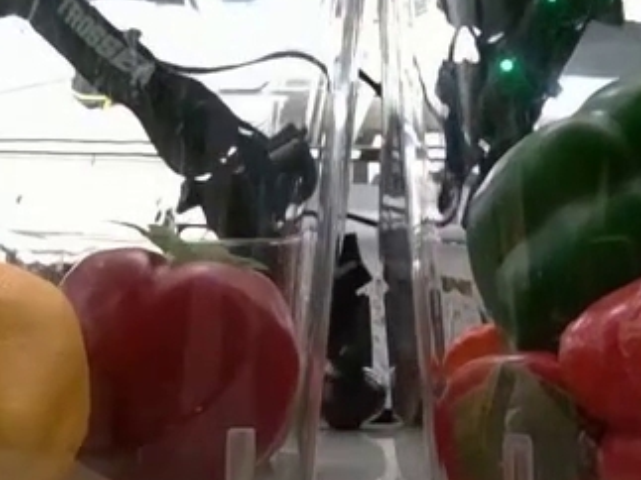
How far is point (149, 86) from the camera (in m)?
0.53
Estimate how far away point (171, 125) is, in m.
0.52
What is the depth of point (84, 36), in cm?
50.9
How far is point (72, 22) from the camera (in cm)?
50.6
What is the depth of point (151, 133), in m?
0.55
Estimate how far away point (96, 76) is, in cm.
53.0
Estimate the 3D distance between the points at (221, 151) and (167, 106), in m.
0.06
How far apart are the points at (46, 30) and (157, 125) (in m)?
0.11
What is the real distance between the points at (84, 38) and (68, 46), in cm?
1.6
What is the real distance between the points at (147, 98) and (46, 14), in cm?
9.5
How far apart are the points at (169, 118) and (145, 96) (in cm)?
2.8
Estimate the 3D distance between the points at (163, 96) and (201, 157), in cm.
5.7
